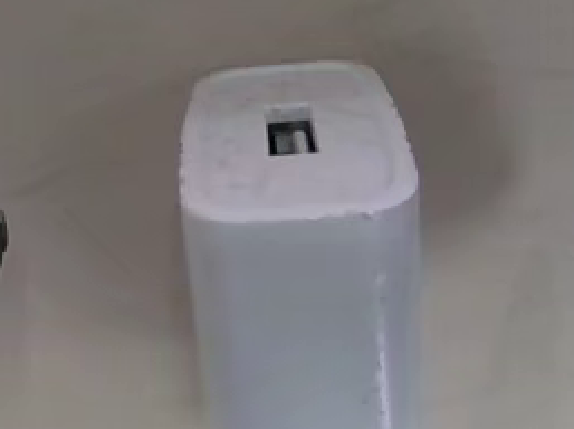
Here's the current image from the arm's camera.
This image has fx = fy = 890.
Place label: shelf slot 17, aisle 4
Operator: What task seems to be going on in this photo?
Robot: The camera seems to be viewing an object up close, perhaps to pick it up or plug something in, but the exact task isn't clear.
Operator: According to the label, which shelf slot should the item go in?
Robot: The item should go in shelf slot 17.
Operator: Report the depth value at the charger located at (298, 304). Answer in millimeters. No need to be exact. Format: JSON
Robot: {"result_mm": 94}
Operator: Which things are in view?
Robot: A white, rounded block with a small rectangular port, a plain greyish-beige surface, and a bit of something dark at the left edge are in view.
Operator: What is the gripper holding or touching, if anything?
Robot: No gripper can be clearly seen holding or touching anything in this photo.
